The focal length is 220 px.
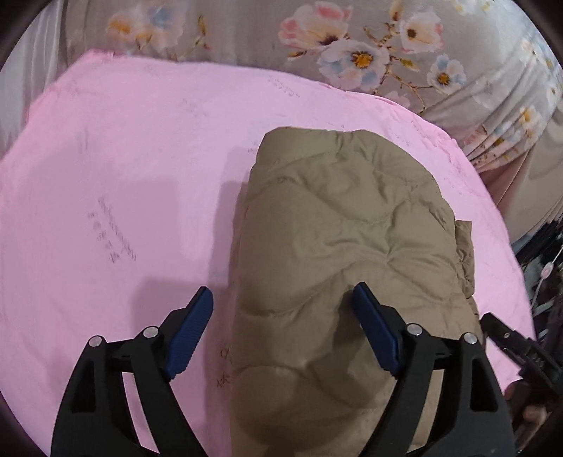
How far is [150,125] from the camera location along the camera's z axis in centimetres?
28.6

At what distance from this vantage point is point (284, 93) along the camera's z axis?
44.1 cm

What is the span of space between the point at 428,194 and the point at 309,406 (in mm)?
210

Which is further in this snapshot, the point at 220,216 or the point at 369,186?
the point at 220,216

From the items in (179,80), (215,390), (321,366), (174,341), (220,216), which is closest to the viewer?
(174,341)

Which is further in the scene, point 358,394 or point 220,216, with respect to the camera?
point 220,216

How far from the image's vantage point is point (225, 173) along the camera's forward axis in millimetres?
268

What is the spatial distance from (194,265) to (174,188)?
4.16 inches

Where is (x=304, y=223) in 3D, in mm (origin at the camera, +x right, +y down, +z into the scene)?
(15, -3, 141)

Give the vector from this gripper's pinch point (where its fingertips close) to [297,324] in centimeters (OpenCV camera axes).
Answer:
(0.9, 1.6, -2.4)

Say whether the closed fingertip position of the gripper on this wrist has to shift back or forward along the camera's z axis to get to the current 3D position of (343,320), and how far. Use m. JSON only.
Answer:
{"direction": "back", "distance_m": 0.023}

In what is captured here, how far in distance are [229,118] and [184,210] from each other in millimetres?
230

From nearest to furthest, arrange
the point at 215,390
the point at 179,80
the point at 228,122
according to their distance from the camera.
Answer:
1. the point at 215,390
2. the point at 228,122
3. the point at 179,80

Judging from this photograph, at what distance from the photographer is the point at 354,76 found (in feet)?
1.744

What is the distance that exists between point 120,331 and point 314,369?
0.159 meters

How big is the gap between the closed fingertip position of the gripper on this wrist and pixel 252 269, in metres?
0.020

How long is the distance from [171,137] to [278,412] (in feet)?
1.166

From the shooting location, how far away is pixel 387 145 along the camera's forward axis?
205 mm

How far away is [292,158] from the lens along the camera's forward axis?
0.179 metres

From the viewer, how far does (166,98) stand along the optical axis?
343mm

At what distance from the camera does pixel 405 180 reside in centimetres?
18.5

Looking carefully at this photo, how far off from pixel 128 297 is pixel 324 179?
7.71 inches

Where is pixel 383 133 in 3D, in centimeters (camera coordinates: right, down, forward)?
(26.6, -24.8, 48.2)

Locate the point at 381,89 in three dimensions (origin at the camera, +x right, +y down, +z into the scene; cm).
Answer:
(33.9, -47.2, 56.5)

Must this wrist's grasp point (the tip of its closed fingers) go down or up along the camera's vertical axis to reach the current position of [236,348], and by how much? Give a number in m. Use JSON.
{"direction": "down", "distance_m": 0.037}

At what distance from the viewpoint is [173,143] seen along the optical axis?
27.9cm

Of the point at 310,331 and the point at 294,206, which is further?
the point at 294,206
